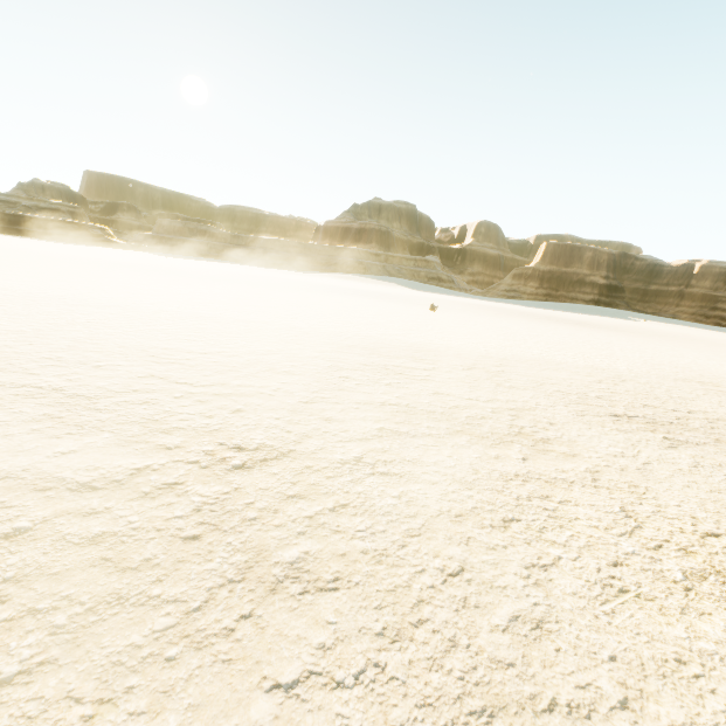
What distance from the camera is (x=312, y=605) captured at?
5.56 ft

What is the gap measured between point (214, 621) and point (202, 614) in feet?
0.21

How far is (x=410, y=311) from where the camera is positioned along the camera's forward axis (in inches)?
773

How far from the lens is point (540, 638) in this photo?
1671mm

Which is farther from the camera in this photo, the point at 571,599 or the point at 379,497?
the point at 379,497

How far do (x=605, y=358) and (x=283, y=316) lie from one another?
982cm

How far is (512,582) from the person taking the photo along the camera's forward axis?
6.49ft

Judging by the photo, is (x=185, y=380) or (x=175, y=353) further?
(x=175, y=353)

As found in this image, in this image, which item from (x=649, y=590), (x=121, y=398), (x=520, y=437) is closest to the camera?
(x=649, y=590)

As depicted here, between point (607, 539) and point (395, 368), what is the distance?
426cm

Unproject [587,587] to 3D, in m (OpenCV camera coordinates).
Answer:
(1.21, 1.21, 2.01)

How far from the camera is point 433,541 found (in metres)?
2.22

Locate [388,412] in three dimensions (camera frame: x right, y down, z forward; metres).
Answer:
(0.29, 0.56, 4.29)

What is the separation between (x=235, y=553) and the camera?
6.35ft

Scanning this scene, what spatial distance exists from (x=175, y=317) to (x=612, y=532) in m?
8.86

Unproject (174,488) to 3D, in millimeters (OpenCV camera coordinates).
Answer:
(-1209, 804, 2407)

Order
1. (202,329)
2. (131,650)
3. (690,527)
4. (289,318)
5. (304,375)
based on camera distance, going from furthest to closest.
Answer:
(289,318), (202,329), (304,375), (690,527), (131,650)

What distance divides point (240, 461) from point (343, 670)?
1.70m

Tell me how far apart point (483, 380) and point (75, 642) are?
597 centimetres

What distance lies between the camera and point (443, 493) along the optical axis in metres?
2.74

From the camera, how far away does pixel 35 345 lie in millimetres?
5083

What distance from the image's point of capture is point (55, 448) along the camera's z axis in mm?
2683
